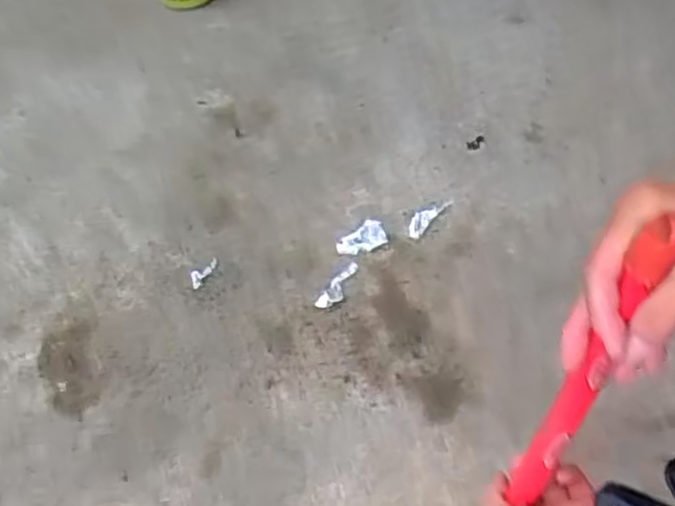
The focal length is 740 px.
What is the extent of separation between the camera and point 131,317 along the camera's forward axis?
149.3cm

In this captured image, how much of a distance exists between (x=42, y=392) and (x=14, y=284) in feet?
0.866

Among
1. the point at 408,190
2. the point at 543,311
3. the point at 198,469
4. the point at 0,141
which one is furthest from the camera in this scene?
the point at 0,141

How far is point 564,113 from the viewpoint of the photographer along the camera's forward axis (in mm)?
1832

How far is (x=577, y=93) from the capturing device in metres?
1.857

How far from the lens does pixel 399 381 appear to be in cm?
140.8

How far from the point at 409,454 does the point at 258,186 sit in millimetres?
697

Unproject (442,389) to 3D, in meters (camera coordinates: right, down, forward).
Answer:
(0.198, 0.256, 1.388)

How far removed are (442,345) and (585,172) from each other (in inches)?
23.56

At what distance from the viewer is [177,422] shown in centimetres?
136.4

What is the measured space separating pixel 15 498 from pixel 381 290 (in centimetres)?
76.7

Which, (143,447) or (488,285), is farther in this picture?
(488,285)

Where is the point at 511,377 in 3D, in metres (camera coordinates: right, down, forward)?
(0.330, 0.235, 1.392)

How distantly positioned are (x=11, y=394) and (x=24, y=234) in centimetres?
36.5

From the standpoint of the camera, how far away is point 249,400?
4.523ft

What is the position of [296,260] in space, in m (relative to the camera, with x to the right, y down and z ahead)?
(-0.087, 0.017, 1.577)

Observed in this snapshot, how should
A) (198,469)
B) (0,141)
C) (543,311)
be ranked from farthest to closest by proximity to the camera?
(0,141) → (543,311) → (198,469)

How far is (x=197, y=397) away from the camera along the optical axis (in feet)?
4.548

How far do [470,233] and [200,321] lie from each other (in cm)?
60.4

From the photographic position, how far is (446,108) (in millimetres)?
1863

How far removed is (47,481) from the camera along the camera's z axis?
4.330 feet

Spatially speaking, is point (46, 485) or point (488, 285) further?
point (488, 285)
